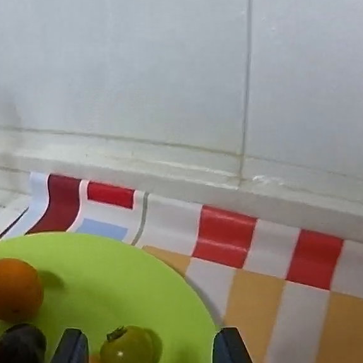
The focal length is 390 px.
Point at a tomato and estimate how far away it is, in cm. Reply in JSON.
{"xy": [130, 351], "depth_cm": 19.2}
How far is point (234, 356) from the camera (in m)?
0.10
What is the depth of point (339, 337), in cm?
21.7
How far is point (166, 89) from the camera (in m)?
0.26
